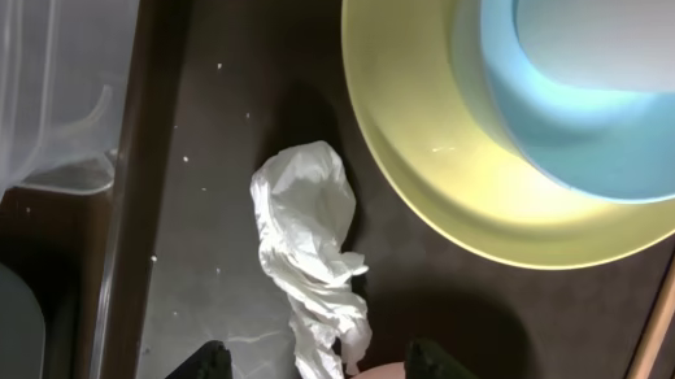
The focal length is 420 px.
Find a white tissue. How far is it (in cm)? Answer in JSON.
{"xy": [301, 192], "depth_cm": 15.0}
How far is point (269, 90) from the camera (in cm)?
16.8
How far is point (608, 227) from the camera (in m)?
0.181
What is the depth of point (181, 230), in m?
0.176
